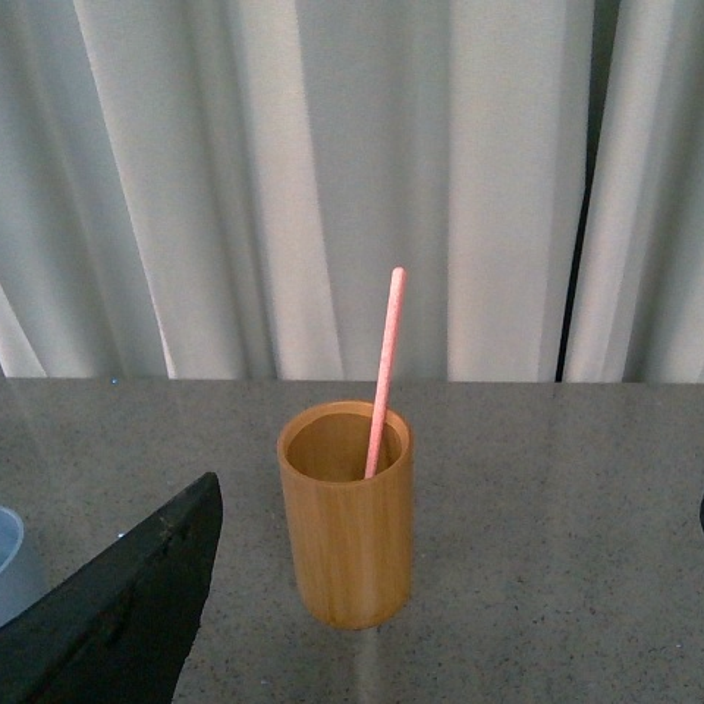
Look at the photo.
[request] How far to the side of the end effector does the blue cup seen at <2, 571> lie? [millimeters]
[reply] It's 214 mm left.
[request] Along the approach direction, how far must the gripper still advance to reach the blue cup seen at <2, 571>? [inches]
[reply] I'd say 5.0 in.
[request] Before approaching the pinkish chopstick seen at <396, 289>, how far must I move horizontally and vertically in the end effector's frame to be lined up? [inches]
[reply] You'd move 0.5 in left and 2.9 in down.
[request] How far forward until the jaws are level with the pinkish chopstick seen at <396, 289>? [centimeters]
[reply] That'd be 26.0 cm.
